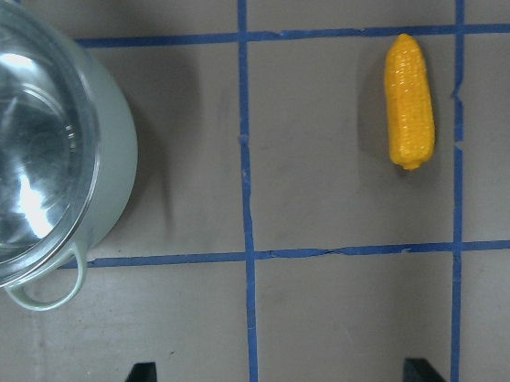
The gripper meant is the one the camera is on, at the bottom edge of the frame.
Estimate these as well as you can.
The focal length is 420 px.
Where do I need to move, side to side and up and down, to be pointing at the corn?
right by 15.3 centimetres, up by 14.2 centimetres
How far forward of the tool tip is the corn, along the tool axis?
28.3 centimetres
